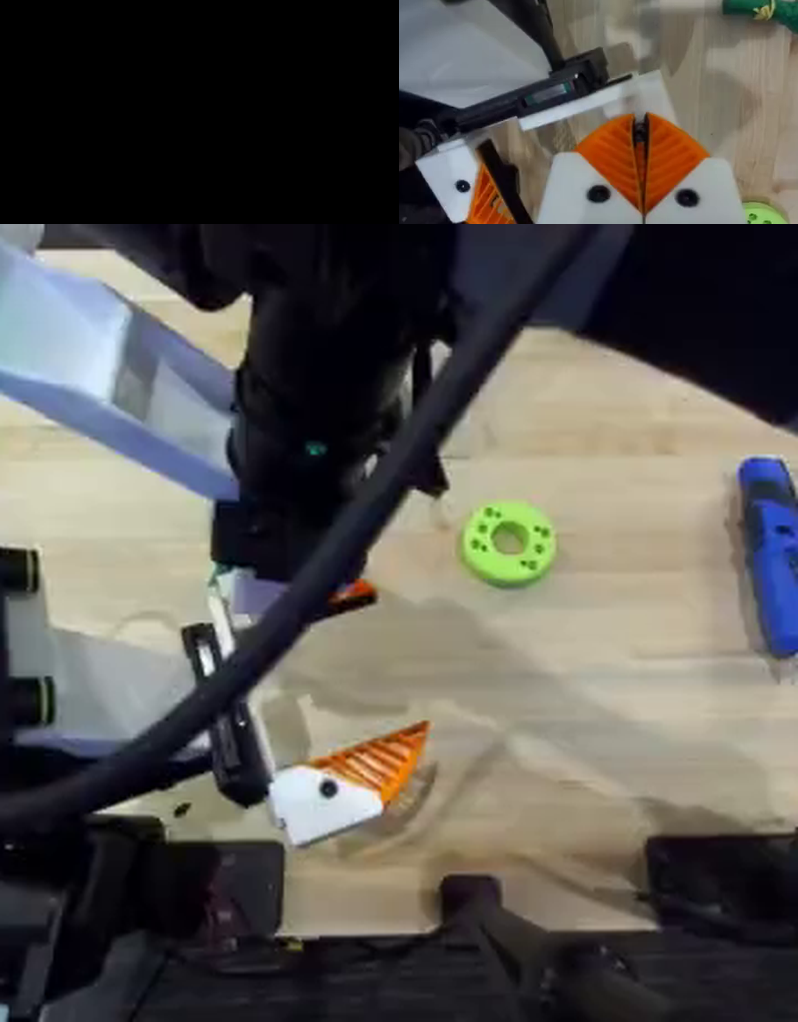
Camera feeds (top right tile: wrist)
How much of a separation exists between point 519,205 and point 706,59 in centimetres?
23.6

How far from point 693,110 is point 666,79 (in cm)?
4.8

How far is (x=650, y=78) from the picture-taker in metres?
0.184

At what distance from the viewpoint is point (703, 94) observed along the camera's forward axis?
35.6 cm

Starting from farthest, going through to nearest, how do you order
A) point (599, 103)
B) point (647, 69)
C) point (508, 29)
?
point (647, 69) → point (599, 103) → point (508, 29)

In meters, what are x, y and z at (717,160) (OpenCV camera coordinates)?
(0.059, 0.024, 0.157)

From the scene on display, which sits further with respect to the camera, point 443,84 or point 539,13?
point 539,13

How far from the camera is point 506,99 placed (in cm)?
19.0

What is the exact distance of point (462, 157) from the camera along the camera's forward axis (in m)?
0.226

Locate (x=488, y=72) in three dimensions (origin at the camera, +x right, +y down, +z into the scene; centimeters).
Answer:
(-5.3, -1.9, 16.5)

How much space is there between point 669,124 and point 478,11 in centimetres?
11.2

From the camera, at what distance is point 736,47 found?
0.335 m

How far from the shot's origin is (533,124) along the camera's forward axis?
19.2 centimetres

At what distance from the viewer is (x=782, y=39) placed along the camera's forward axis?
1.058 feet

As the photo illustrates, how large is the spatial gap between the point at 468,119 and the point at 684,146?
126mm

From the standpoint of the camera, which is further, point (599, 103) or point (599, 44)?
point (599, 44)

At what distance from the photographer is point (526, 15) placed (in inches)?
7.53

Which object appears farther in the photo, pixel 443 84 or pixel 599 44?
pixel 599 44

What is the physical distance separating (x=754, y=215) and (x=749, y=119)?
0.381 ft

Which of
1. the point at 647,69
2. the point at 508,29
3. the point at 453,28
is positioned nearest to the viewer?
the point at 453,28

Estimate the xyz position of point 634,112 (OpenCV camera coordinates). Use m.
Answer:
(0.021, 0.000, 0.189)

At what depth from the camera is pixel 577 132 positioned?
1.316 ft

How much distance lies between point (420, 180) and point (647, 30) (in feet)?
4.645
